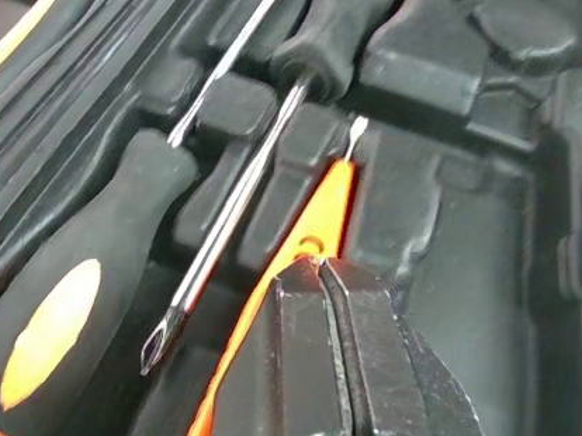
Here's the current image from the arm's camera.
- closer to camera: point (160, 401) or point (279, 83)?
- Point (160, 401) is closer to the camera.
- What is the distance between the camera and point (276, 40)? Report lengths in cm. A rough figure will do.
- Maybe 17 cm.
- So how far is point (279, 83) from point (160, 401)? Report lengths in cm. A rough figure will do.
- They're about 10 cm apart.
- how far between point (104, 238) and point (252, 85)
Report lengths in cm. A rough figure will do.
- I'd say 6 cm.
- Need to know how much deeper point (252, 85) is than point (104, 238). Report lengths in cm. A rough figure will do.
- The gap is 4 cm.
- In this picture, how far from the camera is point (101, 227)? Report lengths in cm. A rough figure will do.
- The camera is 11 cm from point (101, 227).
